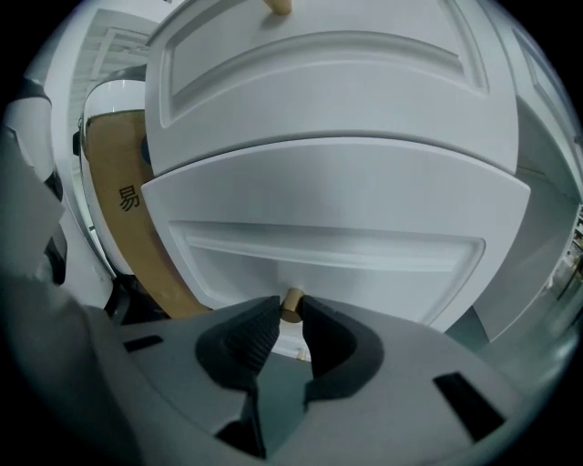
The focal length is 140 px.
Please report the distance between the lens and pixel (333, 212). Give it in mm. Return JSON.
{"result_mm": 105}
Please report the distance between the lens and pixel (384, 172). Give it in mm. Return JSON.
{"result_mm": 72}
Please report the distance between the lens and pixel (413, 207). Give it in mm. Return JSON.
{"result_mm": 74}
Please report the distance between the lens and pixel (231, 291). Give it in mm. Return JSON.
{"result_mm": 157}
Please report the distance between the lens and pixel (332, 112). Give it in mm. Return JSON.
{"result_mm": 64}
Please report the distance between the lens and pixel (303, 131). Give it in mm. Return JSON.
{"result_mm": 74}
